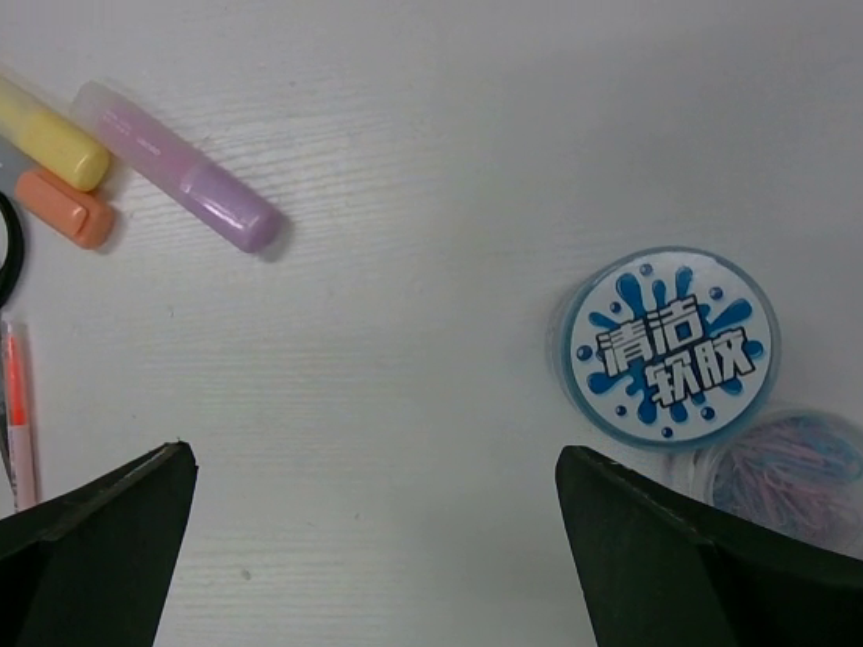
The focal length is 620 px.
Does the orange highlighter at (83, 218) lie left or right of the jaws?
left
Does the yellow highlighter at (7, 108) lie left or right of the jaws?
left
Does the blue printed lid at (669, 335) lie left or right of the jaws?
right
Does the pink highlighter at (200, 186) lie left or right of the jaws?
left
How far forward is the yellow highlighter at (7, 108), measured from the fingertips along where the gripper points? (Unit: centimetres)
20.4
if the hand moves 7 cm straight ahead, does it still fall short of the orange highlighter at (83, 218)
yes
